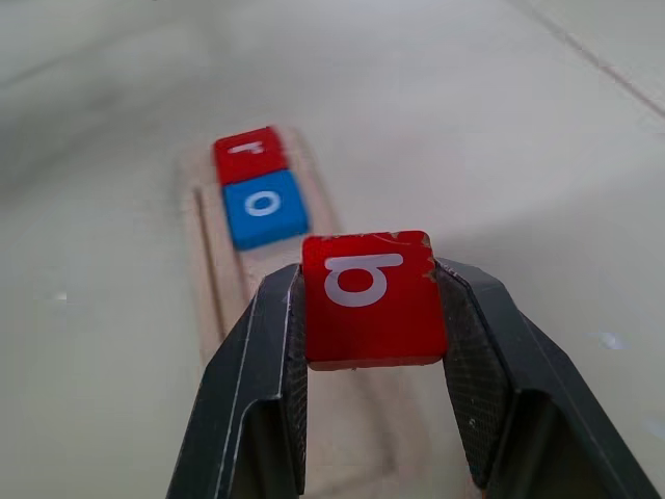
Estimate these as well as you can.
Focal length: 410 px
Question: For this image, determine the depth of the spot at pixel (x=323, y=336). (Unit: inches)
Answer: The spot at pixel (x=323, y=336) sits about 3.5 inches away.

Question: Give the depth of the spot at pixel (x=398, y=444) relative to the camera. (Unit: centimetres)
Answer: Around 12.4 centimetres.

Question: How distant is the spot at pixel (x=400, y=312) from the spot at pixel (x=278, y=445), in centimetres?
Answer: I get 4.0 centimetres.

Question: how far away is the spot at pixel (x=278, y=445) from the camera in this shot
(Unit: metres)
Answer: The camera is 0.062 metres from the spot at pixel (x=278, y=445).

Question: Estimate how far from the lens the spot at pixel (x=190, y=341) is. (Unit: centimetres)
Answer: Depth: 15.0 centimetres.

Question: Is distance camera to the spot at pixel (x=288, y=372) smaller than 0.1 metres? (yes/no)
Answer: Yes.

